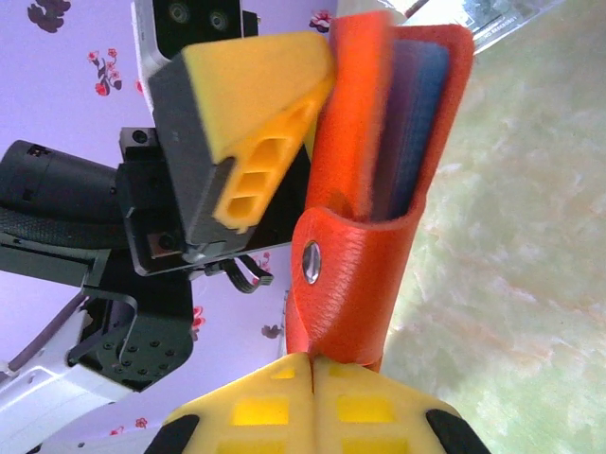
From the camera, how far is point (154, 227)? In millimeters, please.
142
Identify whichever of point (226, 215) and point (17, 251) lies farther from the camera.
point (17, 251)
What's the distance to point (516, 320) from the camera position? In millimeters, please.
256
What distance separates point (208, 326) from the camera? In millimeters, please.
702
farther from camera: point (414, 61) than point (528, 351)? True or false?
false
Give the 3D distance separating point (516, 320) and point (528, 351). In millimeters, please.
21
